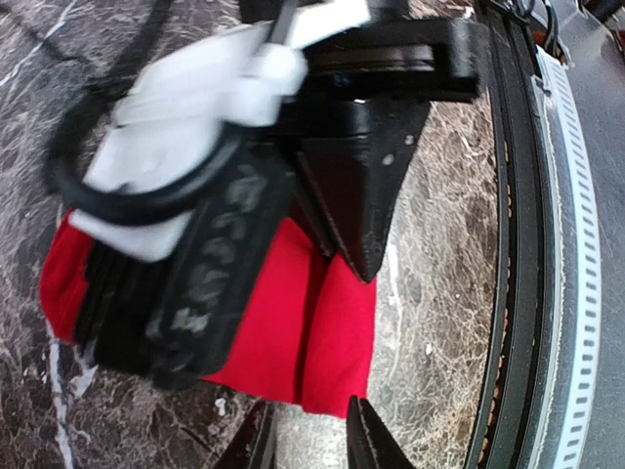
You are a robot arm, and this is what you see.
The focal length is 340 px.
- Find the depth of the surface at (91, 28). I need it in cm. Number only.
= 16.8
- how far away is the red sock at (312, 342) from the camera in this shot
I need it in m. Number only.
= 0.131
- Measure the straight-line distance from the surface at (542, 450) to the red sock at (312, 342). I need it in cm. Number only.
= 18.4
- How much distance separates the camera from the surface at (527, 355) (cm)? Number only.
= 16.9
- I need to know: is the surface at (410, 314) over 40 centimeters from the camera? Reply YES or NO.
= NO
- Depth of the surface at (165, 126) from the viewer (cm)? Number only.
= 5.2
